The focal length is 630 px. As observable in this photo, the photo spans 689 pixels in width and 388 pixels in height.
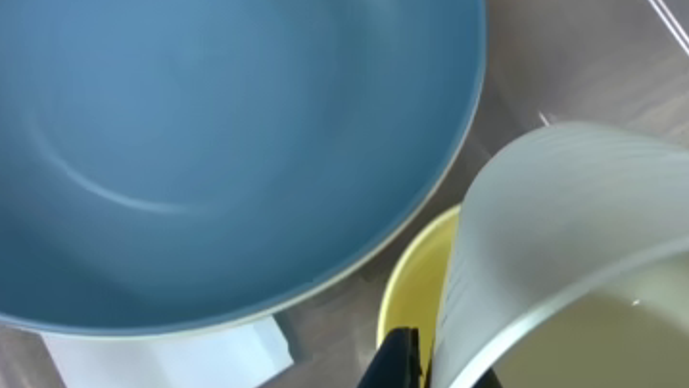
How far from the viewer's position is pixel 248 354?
0.24m

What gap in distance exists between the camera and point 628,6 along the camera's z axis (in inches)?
11.37

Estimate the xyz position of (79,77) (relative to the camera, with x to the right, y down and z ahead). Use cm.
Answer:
(-9.6, -4.3, 24.1)

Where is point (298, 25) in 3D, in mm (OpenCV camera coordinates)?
(-18, -67, 248)

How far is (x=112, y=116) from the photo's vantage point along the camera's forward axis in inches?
9.39

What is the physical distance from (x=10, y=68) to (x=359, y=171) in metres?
0.13

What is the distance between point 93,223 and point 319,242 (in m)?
0.08

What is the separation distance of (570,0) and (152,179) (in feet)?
0.68

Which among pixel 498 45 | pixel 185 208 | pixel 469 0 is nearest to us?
pixel 469 0

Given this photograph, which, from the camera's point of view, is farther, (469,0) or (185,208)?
(185,208)

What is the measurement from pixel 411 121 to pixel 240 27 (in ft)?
0.27

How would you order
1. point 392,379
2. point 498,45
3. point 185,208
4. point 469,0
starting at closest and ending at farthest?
point 392,379, point 469,0, point 185,208, point 498,45

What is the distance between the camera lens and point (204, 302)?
0.20m

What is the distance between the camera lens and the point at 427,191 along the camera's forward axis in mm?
184

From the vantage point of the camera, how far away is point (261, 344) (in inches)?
9.61

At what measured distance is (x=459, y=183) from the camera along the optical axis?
0.867 feet

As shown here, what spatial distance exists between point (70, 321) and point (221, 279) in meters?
0.05

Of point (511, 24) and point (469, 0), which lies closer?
point (469, 0)

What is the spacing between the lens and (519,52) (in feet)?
0.92

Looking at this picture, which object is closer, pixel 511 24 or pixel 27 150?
pixel 27 150

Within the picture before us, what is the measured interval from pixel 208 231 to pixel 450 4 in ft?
0.38

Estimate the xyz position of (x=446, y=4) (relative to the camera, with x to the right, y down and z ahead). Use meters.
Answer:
(0.037, -0.068, 0.218)

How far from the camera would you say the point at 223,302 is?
188 mm
